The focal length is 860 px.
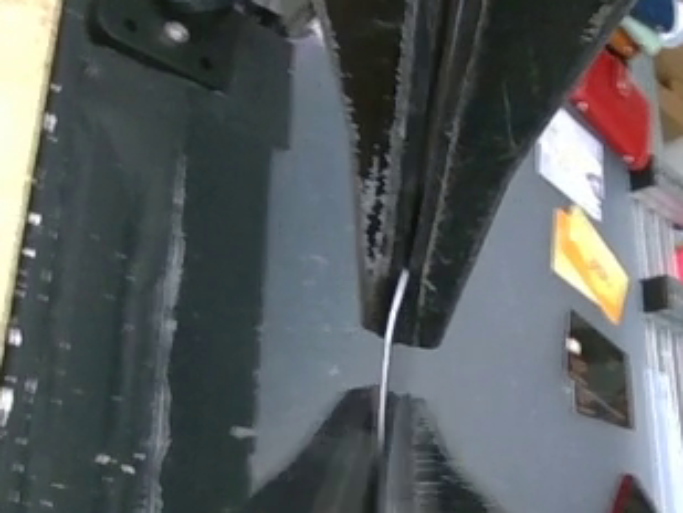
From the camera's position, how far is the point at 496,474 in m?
0.503

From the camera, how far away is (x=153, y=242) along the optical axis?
1.250ft

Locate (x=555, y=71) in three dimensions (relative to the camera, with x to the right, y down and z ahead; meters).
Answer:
(0.023, -0.020, 0.091)

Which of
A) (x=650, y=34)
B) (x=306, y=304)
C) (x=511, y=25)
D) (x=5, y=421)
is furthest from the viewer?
(x=650, y=34)

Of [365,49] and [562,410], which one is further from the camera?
[562,410]

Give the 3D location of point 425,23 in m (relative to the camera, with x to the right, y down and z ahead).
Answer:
(0.009, -0.025, 0.094)

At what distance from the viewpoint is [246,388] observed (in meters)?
0.392

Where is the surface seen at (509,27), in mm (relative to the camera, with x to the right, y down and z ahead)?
(18, -24, 88)

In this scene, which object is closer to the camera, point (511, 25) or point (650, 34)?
point (511, 25)

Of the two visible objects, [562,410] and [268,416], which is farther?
[562,410]

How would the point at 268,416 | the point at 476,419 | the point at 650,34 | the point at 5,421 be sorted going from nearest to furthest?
the point at 5,421 < the point at 268,416 < the point at 476,419 < the point at 650,34

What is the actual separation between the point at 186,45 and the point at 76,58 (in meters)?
0.056

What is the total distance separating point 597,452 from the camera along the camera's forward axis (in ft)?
1.939

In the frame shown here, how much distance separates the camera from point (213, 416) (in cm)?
37.6

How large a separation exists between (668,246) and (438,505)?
2.427ft

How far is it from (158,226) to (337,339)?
0.359ft

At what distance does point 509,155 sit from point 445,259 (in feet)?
0.066

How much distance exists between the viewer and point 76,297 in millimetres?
351

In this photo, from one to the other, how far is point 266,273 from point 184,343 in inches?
2.35

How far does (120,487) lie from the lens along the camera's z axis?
341mm

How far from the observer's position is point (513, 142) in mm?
100

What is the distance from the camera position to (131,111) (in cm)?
39.1
